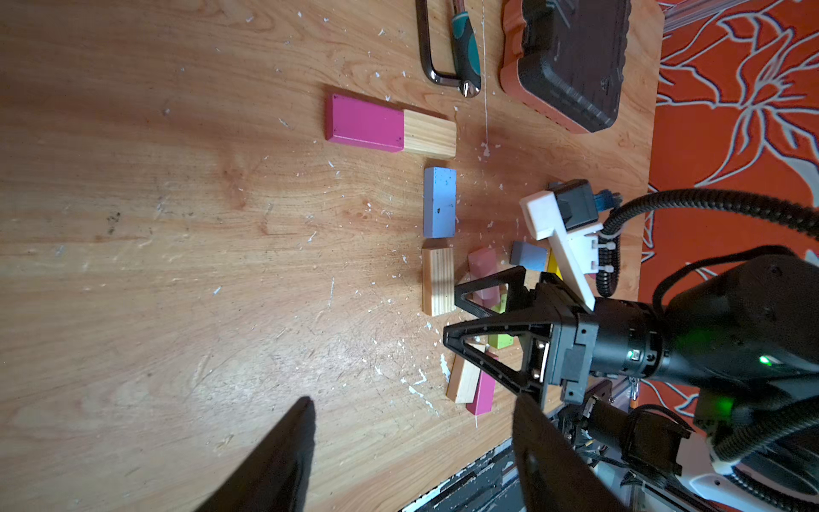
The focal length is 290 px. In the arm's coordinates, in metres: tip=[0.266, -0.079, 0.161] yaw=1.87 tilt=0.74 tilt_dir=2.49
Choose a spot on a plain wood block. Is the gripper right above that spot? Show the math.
Plain wood block: at (429, 135)
Where the gripper would land: (297, 312)
Gap right in the picture ≈ 0.109 m
Gap up in the picture ≈ 0.132 m
Picture right, in the arm's axes = (cos(yaw), sin(yaw)) = (cos(1.87), sin(1.87)) = (-0.295, 0.956)
Picture up, in the arm's axes = (-sin(yaw), cos(yaw)) = (-0.956, -0.295)
Move = gap right * picture right + gap up * picture up = 0.109 * (-0.295, 0.956) + 0.132 * (-0.956, -0.295) = (-0.158, 0.065) m
New position = tip + move = (0.266, -0.079) + (-0.158, 0.065) = (0.108, -0.014) m
Distance to move = sqrt((-0.158)^2 + 0.065^2) = 0.171 m
Lined up (within 0.02 m)? 0.171 >= 0.02, so no
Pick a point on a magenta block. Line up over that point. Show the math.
Magenta block: at (363, 126)
Where the gripper would land: (297, 312)
Gap right in the picture ≈ 0.045 m
Gap up in the picture ≈ 0.126 m
Picture right, in the arm's axes = (cos(yaw), sin(yaw)) = (cos(1.87), sin(1.87)) = (-0.295, 0.956)
Picture up, in the arm's axes = (-sin(yaw), cos(yaw)) = (-0.956, -0.295)
Move = gap right * picture right + gap up * picture up = 0.045 * (-0.295, 0.956) + 0.126 * (-0.956, -0.295) = (-0.134, 0.006) m
New position = tip + move = (0.266, -0.079) + (-0.134, 0.006) = (0.132, -0.073) m
Distance to move = sqrt((-0.134)^2 + 0.006^2) = 0.134 m
Lined up before the move (within 0.02 m)? 0.134 >= 0.02, so no
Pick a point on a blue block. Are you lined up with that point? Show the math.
Blue block: at (439, 202)
Where the gripper would land: (297, 312)
Gap right in the picture ≈ 0.123 m
Gap up in the picture ≈ 0.078 m
Picture right, in the arm's axes = (cos(yaw), sin(yaw)) = (cos(1.87), sin(1.87)) = (-0.295, 0.956)
Picture up, in the arm's axes = (-sin(yaw), cos(yaw)) = (-0.956, -0.295)
Move = gap right * picture right + gap up * picture up = 0.123 * (-0.295, 0.956) + 0.078 * (-0.956, -0.295) = (-0.111, 0.095) m
New position = tip + move = (0.266, -0.079) + (-0.111, 0.095) = (0.155, 0.016) m
Distance to move = sqrt((-0.111)^2 + 0.095^2) = 0.146 m
Lined up (within 0.02 m)? 0.146 >= 0.02, so no
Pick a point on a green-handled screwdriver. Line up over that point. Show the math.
Green-handled screwdriver: at (465, 48)
Where the gripper would land: (297, 312)
Gap right in the picture ≈ 0.145 m
Gap up in the picture ≈ 0.209 m
Picture right, in the arm's axes = (cos(yaw), sin(yaw)) = (cos(1.87), sin(1.87)) = (-0.295, 0.956)
Picture up, in the arm's axes = (-sin(yaw), cos(yaw)) = (-0.956, -0.295)
Move = gap right * picture right + gap up * picture up = 0.145 * (-0.295, 0.956) + 0.209 * (-0.956, -0.295) = (-0.243, 0.077) m
New position = tip + move = (0.266, -0.079) + (-0.243, 0.077) = (0.023, -0.002) m
Distance to move = sqrt((-0.243)^2 + 0.077^2) = 0.255 m
Lined up before the move (within 0.02 m)? 0.255 >= 0.02, so no
